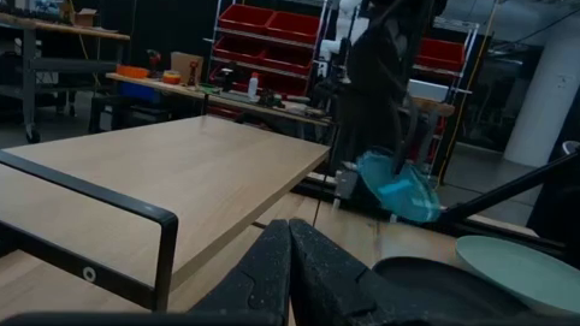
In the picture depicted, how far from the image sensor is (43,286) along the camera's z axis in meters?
0.359

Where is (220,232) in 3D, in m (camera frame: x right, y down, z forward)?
(-0.041, 0.041, 0.226)

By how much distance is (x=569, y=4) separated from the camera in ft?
13.993

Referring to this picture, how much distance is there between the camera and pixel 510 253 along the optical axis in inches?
25.70

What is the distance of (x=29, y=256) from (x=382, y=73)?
1.469ft

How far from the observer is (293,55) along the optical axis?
3933mm

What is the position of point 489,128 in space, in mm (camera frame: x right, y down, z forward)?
(2219, -388, 4559)

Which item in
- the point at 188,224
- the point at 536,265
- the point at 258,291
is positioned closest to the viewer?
the point at 258,291

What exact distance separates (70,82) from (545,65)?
4.862m

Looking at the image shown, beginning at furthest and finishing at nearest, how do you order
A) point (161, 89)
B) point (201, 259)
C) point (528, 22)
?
1. point (528, 22)
2. point (161, 89)
3. point (201, 259)

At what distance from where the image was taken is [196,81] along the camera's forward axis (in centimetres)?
340.9

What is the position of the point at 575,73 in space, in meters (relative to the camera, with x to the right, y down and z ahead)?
(2.964, -0.925, 4.312)

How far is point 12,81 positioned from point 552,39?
210.30 inches

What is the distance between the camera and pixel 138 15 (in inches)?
155.64

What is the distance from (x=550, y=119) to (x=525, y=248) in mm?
4492

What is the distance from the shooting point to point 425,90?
2821 mm

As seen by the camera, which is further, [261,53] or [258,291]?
[261,53]

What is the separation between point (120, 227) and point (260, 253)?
15.6 cm

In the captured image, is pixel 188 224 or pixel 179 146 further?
pixel 179 146

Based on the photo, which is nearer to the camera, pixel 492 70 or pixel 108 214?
pixel 108 214

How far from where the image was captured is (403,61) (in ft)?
1.560

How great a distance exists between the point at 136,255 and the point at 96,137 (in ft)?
0.679

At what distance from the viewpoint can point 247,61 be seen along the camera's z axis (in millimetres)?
3869
